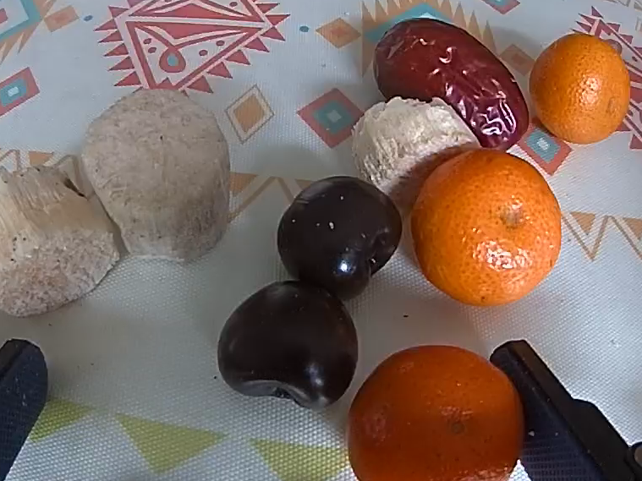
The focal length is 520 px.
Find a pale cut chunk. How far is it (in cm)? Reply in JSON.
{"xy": [154, 155], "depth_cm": 11.1}
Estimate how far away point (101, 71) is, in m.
0.173
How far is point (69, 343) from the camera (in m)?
0.116
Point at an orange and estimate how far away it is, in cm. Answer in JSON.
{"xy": [488, 215], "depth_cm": 10.3}
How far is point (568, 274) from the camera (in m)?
0.126
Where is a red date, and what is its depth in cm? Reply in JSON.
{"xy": [422, 59], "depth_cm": 13.9}
